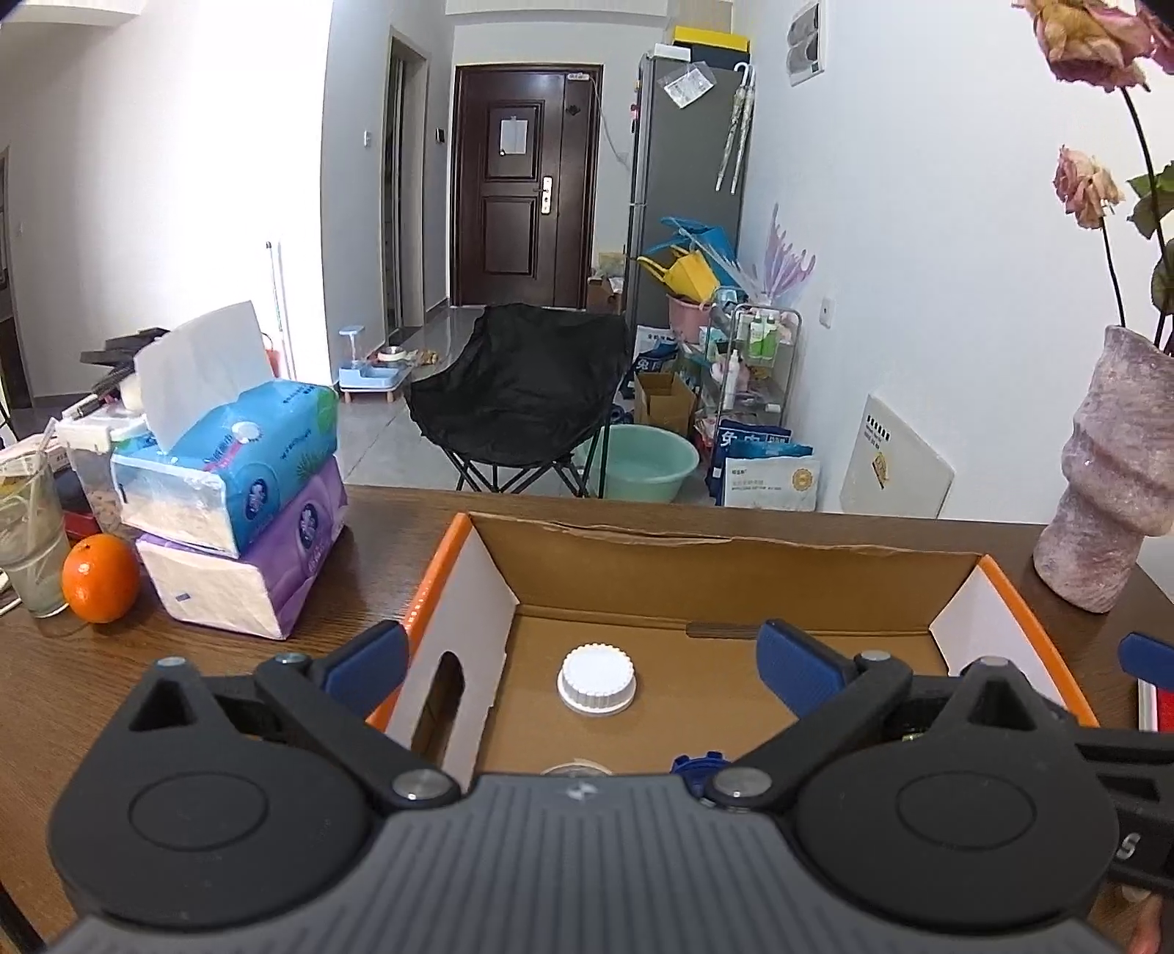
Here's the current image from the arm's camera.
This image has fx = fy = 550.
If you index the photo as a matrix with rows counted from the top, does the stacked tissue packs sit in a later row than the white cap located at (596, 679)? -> no
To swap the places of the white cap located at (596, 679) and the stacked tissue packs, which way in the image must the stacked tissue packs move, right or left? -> right
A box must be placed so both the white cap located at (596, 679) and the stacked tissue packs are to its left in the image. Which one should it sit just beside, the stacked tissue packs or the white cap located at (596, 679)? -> the white cap
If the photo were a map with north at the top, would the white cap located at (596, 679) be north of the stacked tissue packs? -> no
